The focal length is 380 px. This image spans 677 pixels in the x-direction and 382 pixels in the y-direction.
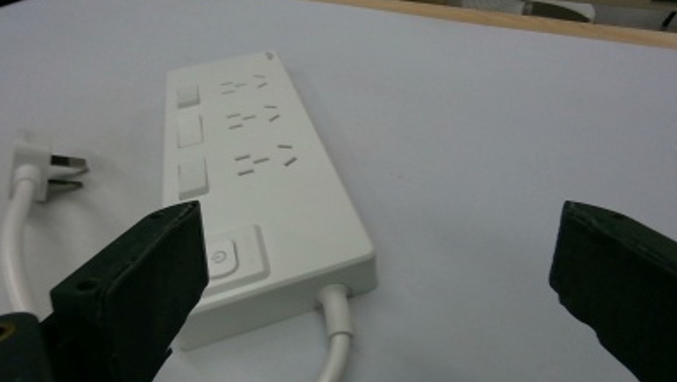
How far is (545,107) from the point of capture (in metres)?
0.258

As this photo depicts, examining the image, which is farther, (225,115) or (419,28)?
(419,28)

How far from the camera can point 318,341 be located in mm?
153

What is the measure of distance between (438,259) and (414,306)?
0.090 ft

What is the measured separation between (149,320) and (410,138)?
0.658 feet

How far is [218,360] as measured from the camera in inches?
5.90

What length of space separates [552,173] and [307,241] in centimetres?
14.6

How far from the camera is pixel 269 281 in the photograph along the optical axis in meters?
0.147

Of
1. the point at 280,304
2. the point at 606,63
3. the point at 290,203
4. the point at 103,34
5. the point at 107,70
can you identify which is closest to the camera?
the point at 280,304

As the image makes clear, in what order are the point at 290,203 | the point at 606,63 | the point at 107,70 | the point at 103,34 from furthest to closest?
the point at 103,34, the point at 107,70, the point at 606,63, the point at 290,203

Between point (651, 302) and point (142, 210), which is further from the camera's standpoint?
point (142, 210)

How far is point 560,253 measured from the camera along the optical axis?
3.47 inches

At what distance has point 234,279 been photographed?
0.479ft

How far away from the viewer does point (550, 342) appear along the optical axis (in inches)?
5.69

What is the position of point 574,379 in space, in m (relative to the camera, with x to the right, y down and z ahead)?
(0.085, 0.068, 0.135)

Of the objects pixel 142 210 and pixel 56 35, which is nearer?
pixel 142 210

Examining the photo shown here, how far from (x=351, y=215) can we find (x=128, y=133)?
0.638ft

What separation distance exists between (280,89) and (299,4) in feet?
0.818

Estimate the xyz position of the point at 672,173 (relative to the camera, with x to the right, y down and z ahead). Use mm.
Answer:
(184, -10, 204)

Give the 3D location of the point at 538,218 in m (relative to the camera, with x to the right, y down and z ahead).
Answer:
(0.100, 0.014, 0.188)

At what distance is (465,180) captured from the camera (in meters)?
0.212

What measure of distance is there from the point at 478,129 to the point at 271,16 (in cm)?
28.8

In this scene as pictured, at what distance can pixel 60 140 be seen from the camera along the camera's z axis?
0.272 meters
